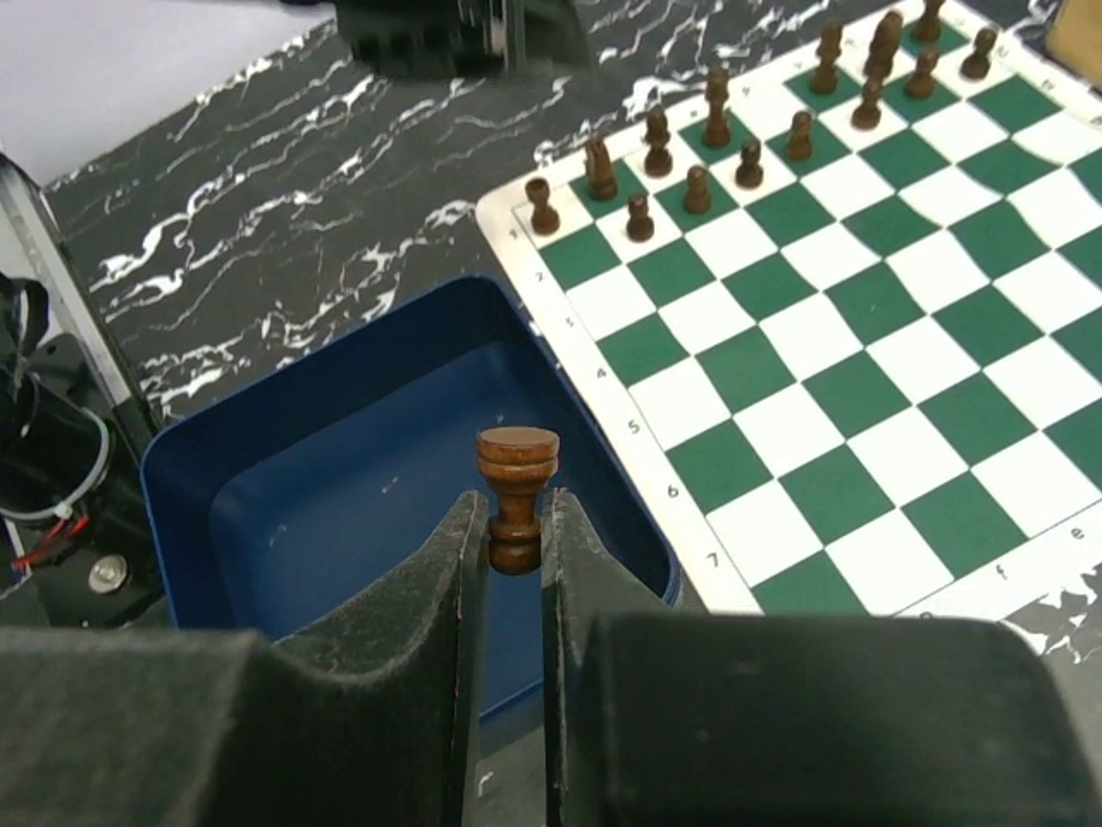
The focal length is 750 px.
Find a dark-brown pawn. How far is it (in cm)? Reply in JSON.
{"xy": [536, 190], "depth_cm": 41.1}
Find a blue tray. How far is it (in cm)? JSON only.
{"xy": [309, 478], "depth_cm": 37.7}
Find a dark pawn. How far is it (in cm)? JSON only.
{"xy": [637, 228], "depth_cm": 41.1}
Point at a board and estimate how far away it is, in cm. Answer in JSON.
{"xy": [927, 362], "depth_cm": 35.1}
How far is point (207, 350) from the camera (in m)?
0.433
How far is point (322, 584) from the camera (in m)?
0.348
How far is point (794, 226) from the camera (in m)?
0.402
